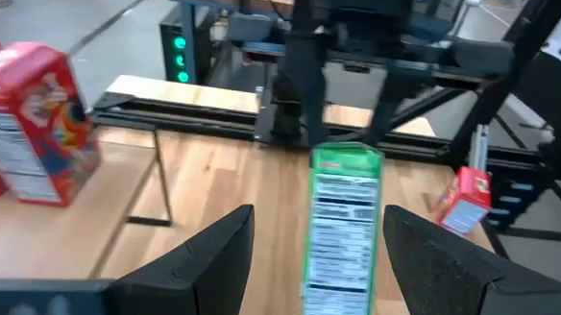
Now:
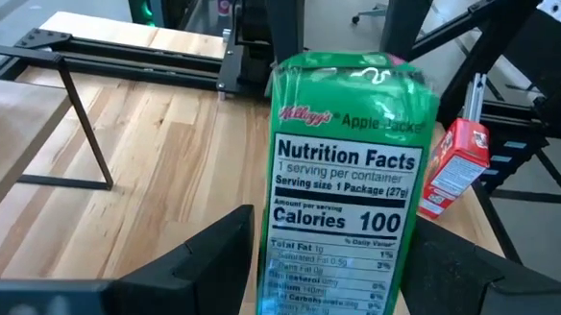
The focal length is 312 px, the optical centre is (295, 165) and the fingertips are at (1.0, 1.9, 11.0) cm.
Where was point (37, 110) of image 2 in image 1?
[135, 167]
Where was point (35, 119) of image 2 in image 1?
[133, 174]
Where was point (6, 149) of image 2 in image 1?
[118, 197]
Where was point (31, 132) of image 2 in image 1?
[133, 183]
